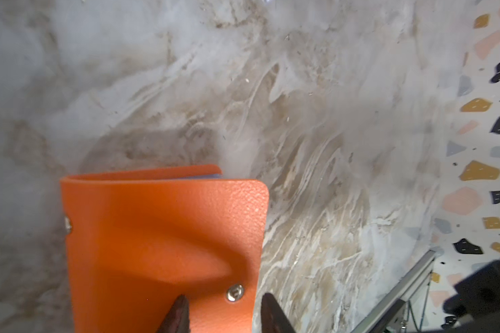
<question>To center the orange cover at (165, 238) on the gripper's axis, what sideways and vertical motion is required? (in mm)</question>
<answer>Left by 21 mm, up by 32 mm.</answer>
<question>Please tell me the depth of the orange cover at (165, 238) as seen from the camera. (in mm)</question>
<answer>84 mm.</answer>
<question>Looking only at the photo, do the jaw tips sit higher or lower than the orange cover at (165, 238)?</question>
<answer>Lower.</answer>
